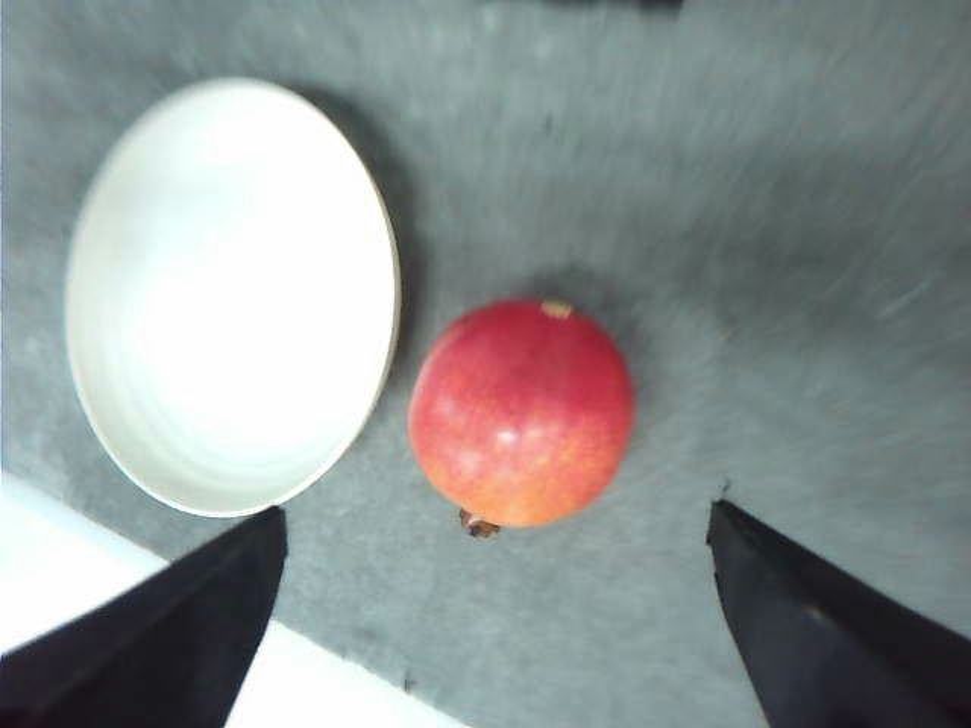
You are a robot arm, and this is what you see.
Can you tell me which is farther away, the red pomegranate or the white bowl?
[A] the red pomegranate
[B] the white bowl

[B] the white bowl

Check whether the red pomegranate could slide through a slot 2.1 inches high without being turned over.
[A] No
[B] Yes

[A] No

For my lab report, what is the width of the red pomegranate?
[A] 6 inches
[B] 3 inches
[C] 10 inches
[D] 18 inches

[B] 3 inches

